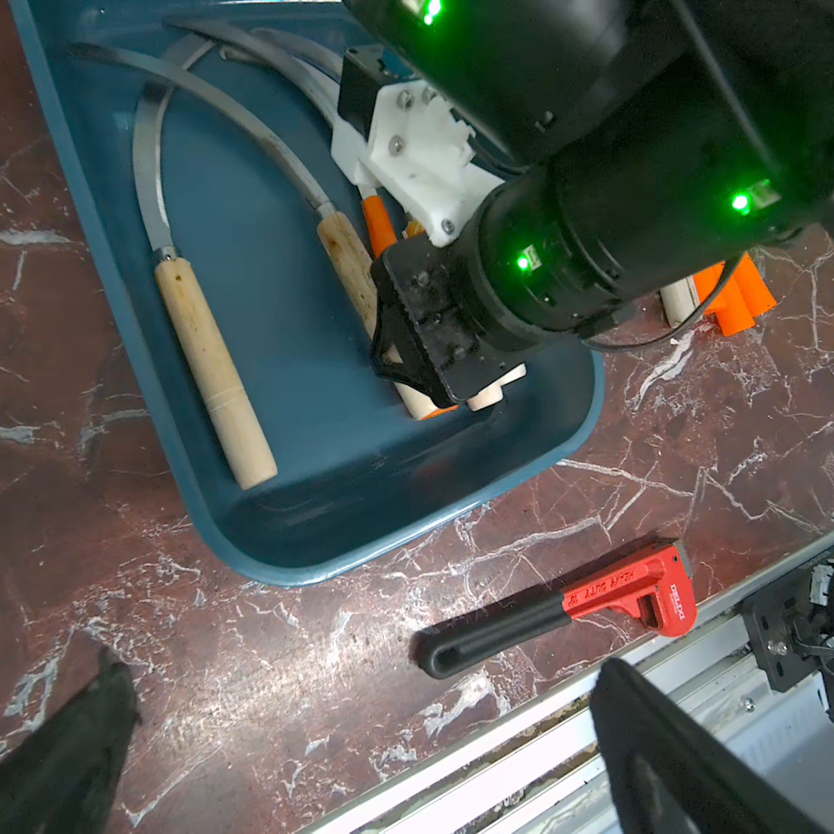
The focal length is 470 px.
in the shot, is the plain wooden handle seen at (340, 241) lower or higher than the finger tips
Higher.
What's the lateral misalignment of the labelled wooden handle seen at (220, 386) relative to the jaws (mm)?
Left by 78mm.
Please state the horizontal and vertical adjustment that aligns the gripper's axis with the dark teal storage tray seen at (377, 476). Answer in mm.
Right by 9mm, then down by 77mm.
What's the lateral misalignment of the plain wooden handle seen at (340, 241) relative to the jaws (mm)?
Left by 14mm.
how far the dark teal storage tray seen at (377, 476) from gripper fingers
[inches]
Roughly 7.9in.
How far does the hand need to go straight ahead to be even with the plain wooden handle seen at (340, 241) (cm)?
Roughly 23.9cm.
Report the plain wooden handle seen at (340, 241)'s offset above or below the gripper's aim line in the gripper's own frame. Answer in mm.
Up by 48mm.
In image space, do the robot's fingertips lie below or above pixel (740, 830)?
Above.
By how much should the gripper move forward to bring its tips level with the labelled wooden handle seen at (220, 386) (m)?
Roughly 0.172m.
